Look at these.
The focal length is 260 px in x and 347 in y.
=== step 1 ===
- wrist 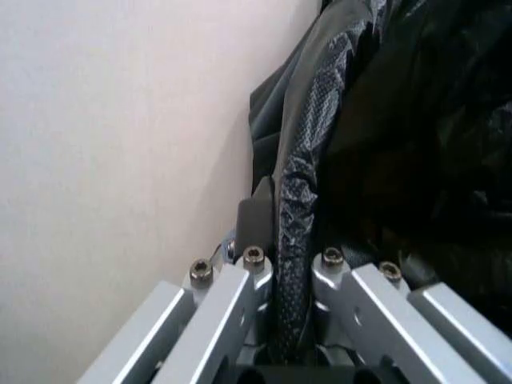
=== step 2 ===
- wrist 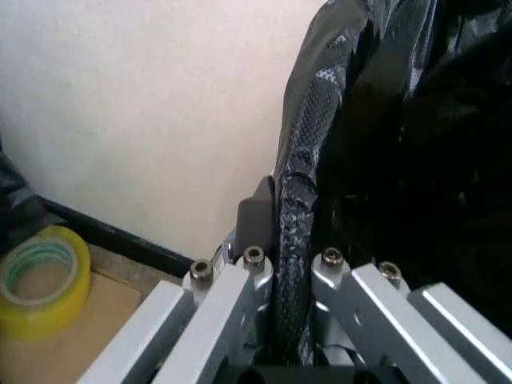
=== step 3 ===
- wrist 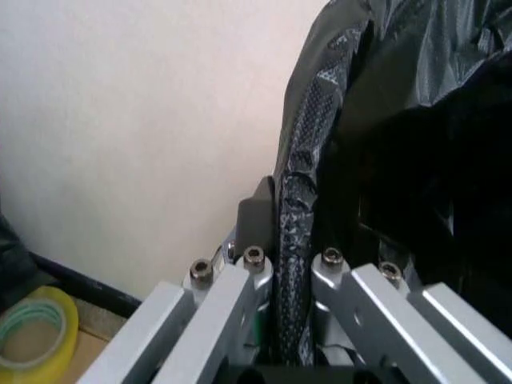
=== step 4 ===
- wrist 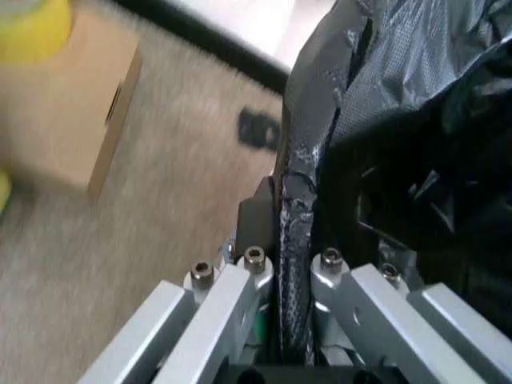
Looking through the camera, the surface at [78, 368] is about 10.5 inches away.
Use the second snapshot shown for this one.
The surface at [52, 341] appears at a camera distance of 14.4 inches.
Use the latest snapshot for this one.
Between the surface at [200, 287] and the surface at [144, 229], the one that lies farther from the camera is the surface at [144, 229].
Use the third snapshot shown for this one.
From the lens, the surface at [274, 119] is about 15.4 inches away.
